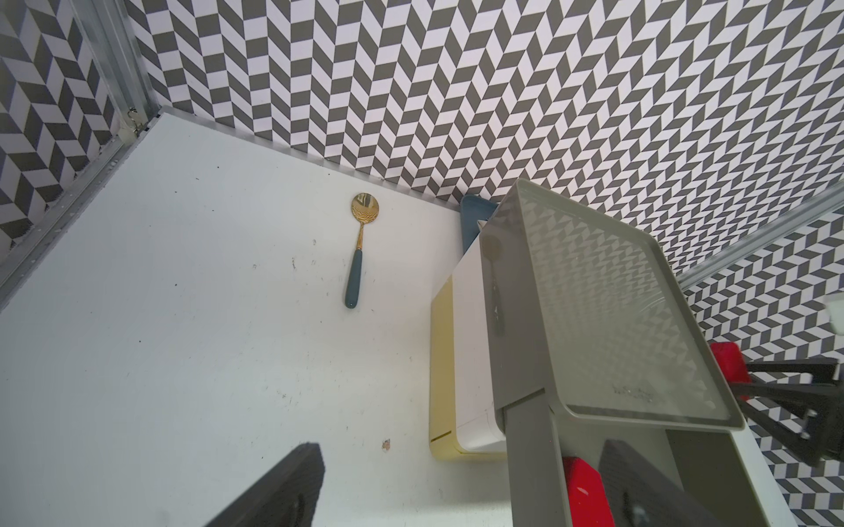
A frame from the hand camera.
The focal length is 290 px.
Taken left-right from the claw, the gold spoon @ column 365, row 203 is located 13.1 cm to the left.
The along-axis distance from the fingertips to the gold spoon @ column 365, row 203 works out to 40.8 cm.
